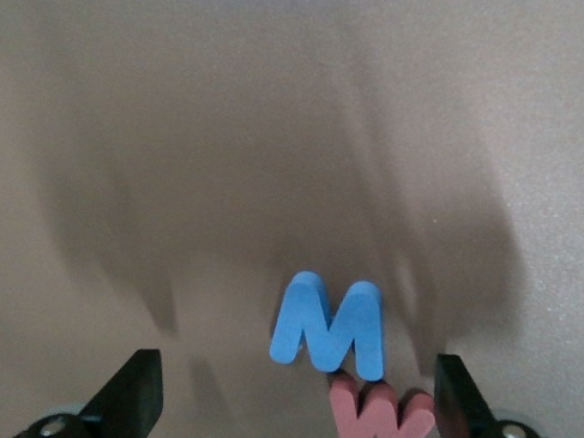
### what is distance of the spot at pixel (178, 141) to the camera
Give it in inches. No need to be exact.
6

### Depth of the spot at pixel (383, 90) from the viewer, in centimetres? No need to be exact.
13

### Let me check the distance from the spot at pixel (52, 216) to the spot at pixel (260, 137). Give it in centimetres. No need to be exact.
9

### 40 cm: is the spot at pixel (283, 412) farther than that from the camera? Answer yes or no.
No

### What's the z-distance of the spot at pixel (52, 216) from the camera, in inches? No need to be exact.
7

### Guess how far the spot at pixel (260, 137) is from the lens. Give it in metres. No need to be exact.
0.15

